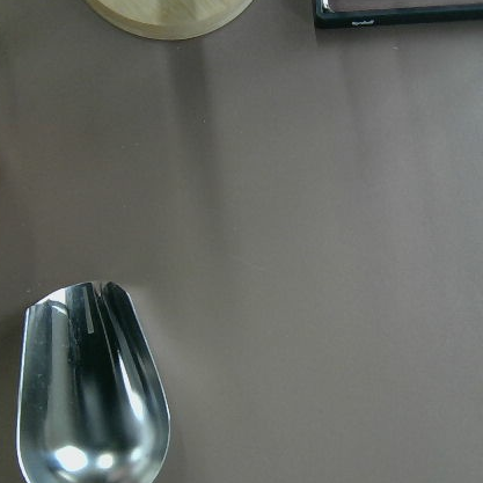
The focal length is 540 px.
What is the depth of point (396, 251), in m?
0.386
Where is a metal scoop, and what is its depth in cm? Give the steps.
Position in the image: (92, 412)
Endpoints: (17, 408), (168, 414)
Apparent size = √((168 − 17)² + (414 − 408)²) = 151 px
Real size ≈ 9.7 cm
Depth = focal length × real size ÷ apparent size = 540 × 9.7 ÷ 151 = 34.7 cm
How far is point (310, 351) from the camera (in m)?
0.382
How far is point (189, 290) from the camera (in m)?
0.380
